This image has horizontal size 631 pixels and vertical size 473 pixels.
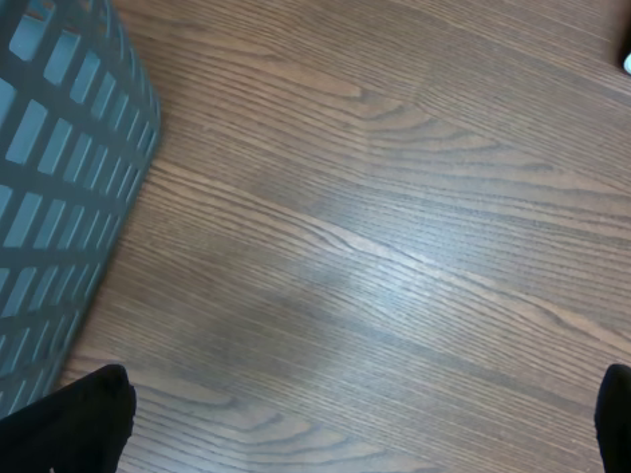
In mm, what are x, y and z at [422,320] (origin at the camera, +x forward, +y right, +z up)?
(369, 92, -72)

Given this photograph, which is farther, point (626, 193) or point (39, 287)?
point (626, 193)

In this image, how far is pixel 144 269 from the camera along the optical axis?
36.7cm

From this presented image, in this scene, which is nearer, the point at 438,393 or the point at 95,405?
the point at 95,405

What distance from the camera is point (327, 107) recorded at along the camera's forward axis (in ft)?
1.251

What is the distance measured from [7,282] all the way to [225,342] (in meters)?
0.181

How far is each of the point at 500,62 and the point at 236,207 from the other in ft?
0.895

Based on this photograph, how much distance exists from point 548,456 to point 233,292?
1.004 feet

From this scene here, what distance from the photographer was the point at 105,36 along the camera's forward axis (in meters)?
0.218

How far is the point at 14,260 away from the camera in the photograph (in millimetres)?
210

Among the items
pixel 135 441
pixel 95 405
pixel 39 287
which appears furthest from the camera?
pixel 135 441

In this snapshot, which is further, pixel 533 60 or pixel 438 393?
pixel 533 60

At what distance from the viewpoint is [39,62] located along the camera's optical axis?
0.176 meters

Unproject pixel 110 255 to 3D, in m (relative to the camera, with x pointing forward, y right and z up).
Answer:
(0.366, -0.167, -0.015)

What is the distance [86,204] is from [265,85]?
189 millimetres

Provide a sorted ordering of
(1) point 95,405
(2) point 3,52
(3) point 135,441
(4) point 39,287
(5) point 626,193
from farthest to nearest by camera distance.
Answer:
1. (5) point 626,193
2. (3) point 135,441
3. (4) point 39,287
4. (2) point 3,52
5. (1) point 95,405

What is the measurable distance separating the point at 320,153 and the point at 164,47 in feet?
0.535

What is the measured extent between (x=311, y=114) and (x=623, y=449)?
339 millimetres

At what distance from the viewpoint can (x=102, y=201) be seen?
28.0 cm

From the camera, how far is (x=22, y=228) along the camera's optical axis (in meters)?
0.206

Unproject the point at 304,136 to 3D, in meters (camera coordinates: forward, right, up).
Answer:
(0.379, -0.009, 0.087)

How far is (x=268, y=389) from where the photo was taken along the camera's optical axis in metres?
0.362

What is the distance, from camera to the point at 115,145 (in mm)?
271
